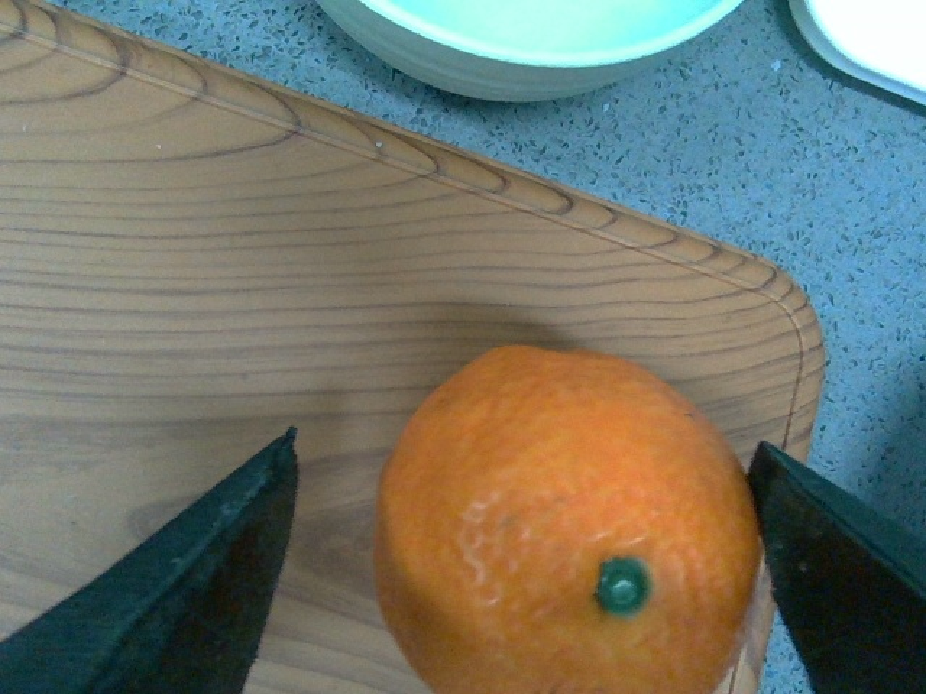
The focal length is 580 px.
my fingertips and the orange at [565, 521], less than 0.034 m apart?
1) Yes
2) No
1)

